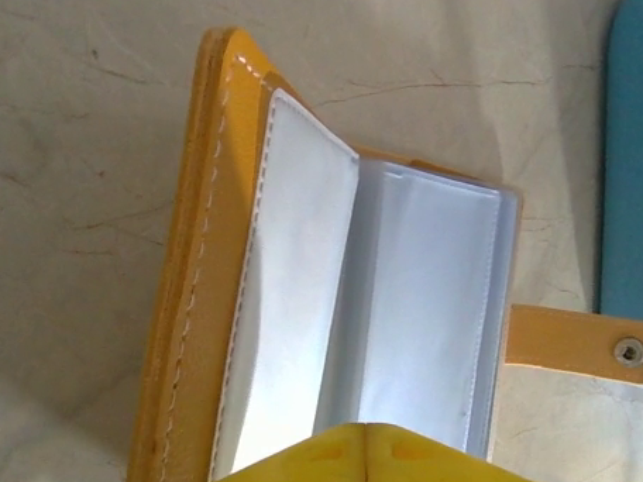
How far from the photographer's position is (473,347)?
0.538ft

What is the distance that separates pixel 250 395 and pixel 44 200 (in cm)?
4.9

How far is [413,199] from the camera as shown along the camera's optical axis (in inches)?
5.56

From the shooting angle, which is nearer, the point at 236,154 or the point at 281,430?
the point at 236,154

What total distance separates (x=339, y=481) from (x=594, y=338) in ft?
0.41

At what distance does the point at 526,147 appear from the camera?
193mm

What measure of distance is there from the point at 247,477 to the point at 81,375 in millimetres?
49

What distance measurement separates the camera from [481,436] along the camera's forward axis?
0.17 metres

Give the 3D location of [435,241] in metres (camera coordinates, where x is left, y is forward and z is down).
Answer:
(-0.031, 0.149, 0.000)

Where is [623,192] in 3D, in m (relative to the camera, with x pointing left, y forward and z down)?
(-0.125, 0.220, -0.020)

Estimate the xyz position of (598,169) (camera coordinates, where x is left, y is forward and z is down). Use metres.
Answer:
(-0.120, 0.230, -0.031)

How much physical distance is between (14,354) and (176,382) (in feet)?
0.13

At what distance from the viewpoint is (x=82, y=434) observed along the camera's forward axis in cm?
10.7

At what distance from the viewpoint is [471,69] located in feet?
0.55

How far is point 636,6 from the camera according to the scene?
8.23 inches

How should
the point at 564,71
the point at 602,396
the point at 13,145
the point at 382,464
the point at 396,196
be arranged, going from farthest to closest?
the point at 602,396 → the point at 564,71 → the point at 396,196 → the point at 13,145 → the point at 382,464

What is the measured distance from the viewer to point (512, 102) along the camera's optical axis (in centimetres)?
18.5

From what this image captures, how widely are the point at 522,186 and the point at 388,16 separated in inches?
3.28

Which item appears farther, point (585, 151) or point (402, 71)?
point (585, 151)

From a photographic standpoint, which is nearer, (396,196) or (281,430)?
(281,430)

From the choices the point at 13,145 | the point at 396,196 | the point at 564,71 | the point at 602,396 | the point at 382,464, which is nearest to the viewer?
the point at 382,464

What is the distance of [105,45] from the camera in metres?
0.10

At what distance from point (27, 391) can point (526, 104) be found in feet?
0.56
